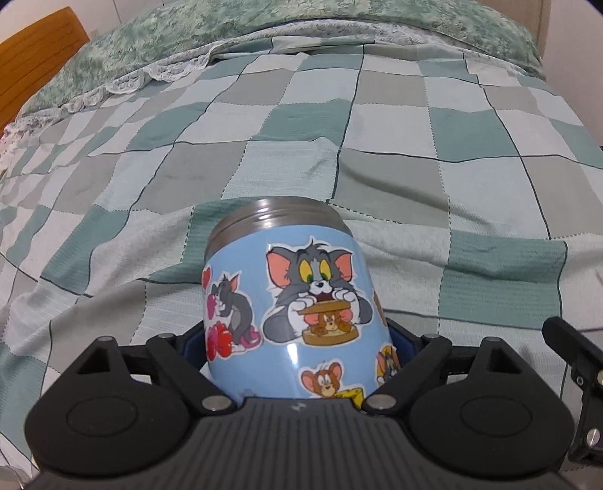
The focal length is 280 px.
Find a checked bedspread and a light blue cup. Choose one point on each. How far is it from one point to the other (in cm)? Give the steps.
Checked bedspread: pixel (377, 124), depth ≈ 28.6 cm
Light blue cup: pixel (298, 313), depth ≈ 9.0 cm
Difference across the image ≈ 18.5 cm
Depth difference = 28.6 − 9.0 = 19.6 cm
Total distance = √(difference across the image² + depth difference²) = √(18.5² + 19.6²) = 27.0 cm
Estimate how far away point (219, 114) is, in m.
0.334
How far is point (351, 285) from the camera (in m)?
0.101
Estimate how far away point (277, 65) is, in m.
0.408
